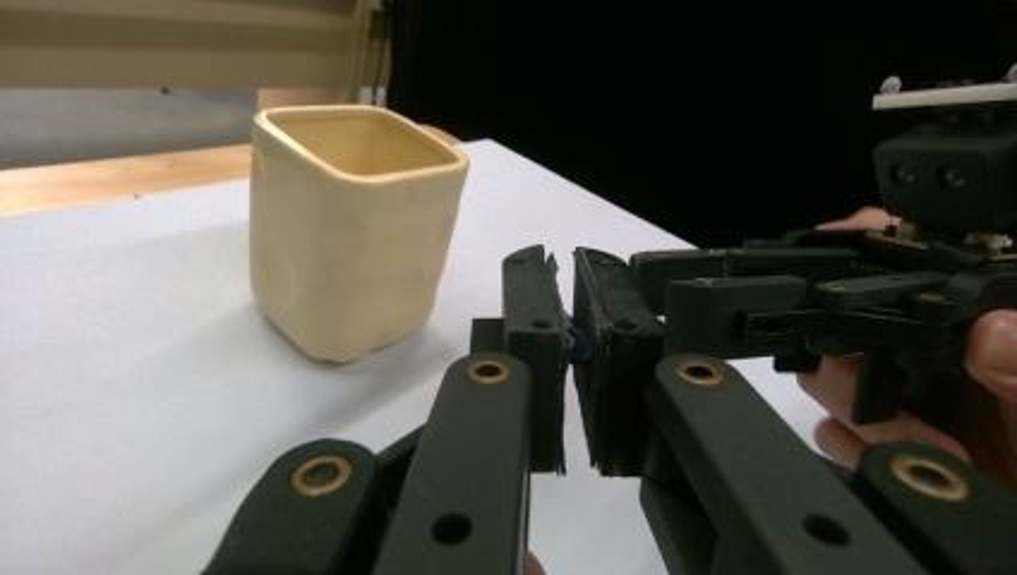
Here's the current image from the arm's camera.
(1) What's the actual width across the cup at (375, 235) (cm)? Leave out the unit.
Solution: 10.0
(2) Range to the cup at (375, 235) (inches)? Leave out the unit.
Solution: 9.1
